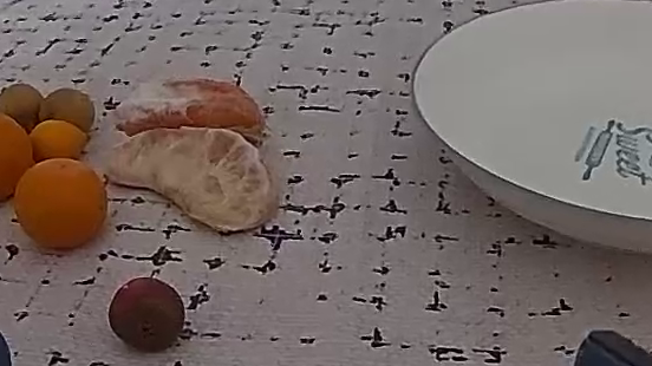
**Question:** If a curtain were drawn across the photo starting from the right edge, would the small dark red fruit at (147, 312) be hidden before the centre is?
**Answer:** No.

**Question:** If the photo were flipped vertically, which side would the small dark red fruit at (147, 312) be on, right or left?
**Answer:** Left.

